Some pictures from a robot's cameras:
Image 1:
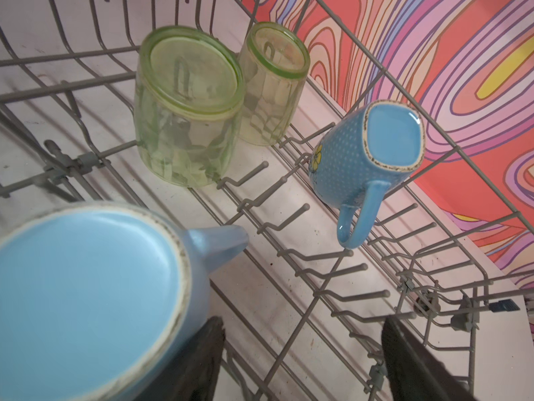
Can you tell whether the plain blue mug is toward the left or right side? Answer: Right
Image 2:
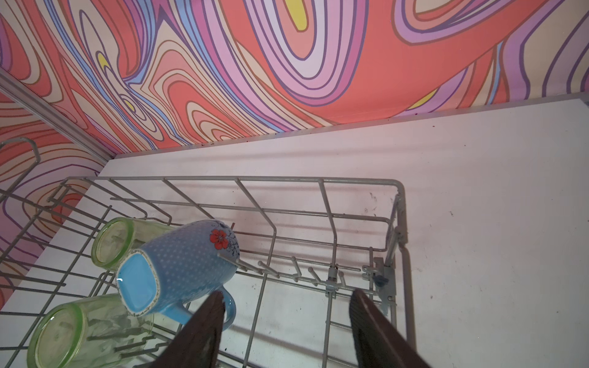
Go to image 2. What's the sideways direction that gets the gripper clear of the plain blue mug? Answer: Right
